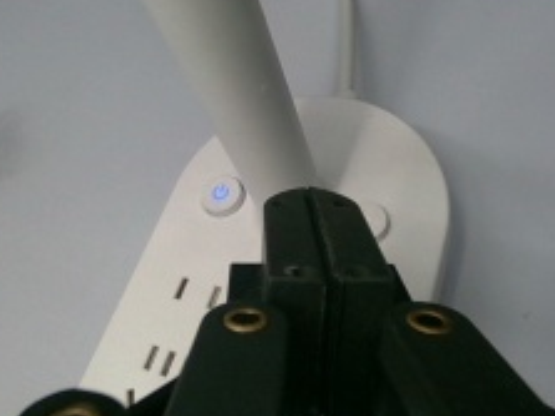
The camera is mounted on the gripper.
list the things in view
black gripper, white base with outlets, buttons, white stem, cord
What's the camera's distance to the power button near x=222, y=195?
0.190 m
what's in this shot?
A closed black gripper is over a white base with outlet slots, round buttons and a thick white stem rising from it, on a pale surface.
